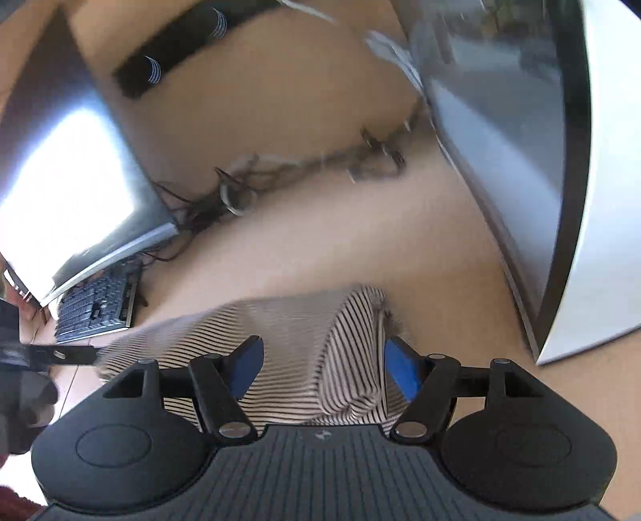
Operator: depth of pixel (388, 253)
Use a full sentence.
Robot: Pixel (388, 253) lies at roughly 306 millimetres from the camera.
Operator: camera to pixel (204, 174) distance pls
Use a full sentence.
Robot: The distance between the lens and pixel (204, 174) is 526 millimetres.
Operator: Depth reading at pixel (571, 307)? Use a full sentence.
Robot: From where the picture was taken, pixel (571, 307) is about 130 millimetres away.
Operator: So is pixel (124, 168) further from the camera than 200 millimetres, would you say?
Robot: yes
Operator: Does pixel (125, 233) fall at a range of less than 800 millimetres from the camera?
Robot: yes
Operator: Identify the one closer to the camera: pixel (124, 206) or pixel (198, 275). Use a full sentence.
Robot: From the camera's viewpoint, the closer of pixel (124, 206) and pixel (198, 275) is pixel (124, 206).
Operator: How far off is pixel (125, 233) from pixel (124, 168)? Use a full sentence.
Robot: The estimated distance from pixel (125, 233) to pixel (124, 168) is 111 millimetres.
